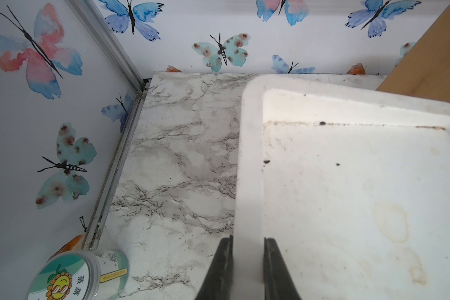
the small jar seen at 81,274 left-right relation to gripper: left
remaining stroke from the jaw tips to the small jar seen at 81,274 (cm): 7.3
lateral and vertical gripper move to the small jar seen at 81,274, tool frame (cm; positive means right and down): (-21.9, 16.1)
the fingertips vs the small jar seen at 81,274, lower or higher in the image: higher
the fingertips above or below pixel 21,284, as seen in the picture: above
